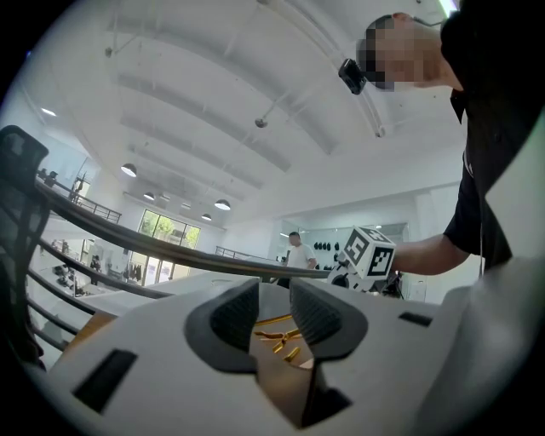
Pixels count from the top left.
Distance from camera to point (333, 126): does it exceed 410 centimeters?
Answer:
no
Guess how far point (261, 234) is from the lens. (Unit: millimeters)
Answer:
4203 millimeters
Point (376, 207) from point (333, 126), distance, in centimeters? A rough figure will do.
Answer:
249 centimeters
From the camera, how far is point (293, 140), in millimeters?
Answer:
2771 millimeters
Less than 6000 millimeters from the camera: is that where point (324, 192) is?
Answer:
yes
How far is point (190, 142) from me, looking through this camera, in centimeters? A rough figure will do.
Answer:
328 centimeters
